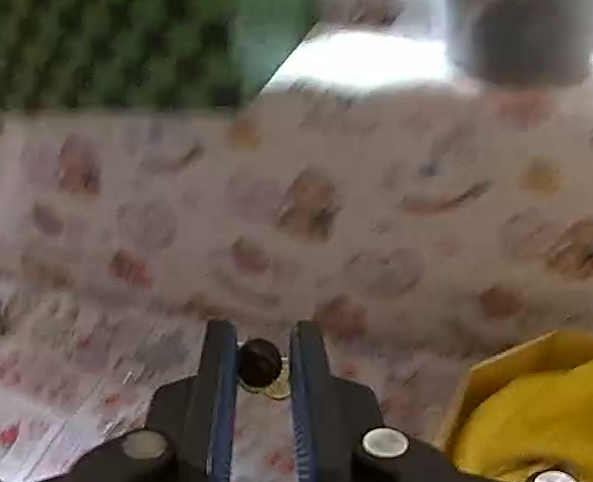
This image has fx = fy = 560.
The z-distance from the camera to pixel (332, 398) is 0.09 m.
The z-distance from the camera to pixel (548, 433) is 0.22 m.
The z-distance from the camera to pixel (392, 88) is 0.22 m.
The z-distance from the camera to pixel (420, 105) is 0.22 m.
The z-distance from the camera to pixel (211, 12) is 0.19 m.
